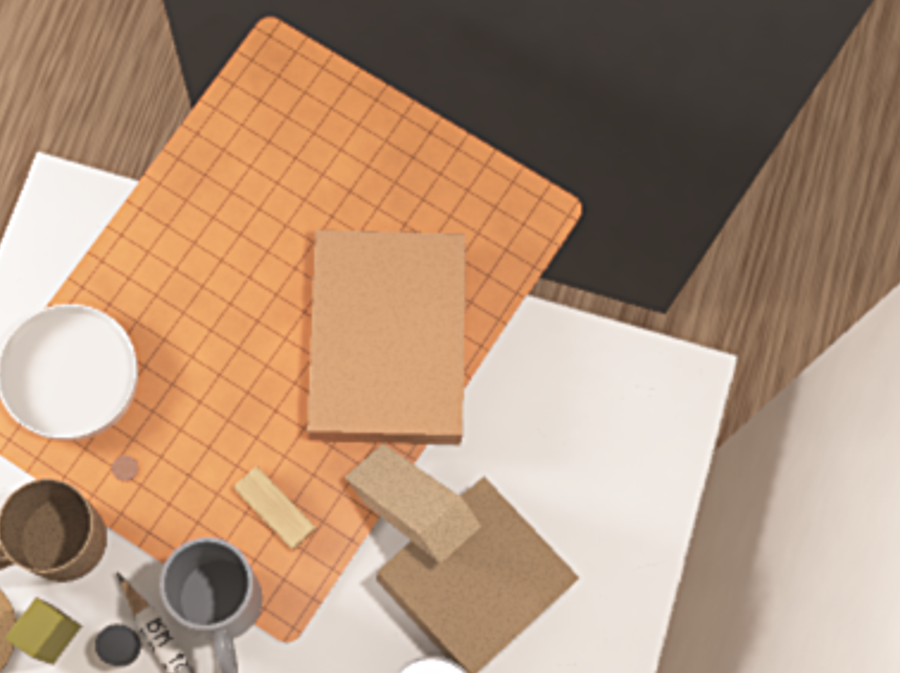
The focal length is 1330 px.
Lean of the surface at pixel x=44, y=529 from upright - 90°
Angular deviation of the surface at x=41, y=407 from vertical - 90°
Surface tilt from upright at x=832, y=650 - 0°
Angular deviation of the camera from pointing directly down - 19°
